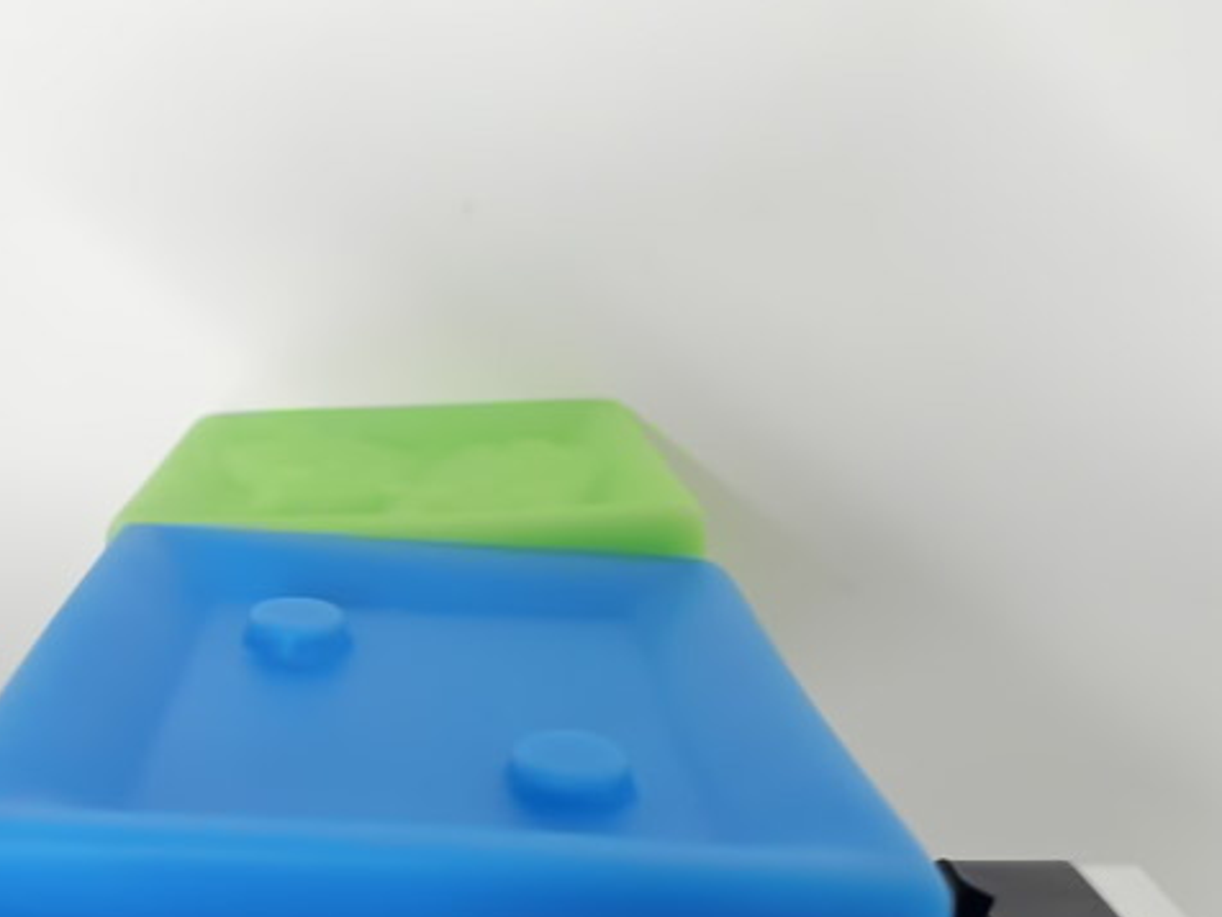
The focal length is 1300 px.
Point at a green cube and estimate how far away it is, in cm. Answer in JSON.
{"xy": [550, 476], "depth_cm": 13.3}
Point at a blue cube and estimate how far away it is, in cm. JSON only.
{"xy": [340, 848], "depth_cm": 6.9}
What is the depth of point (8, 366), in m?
0.17
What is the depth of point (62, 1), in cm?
15.3
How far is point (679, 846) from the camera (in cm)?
7.0
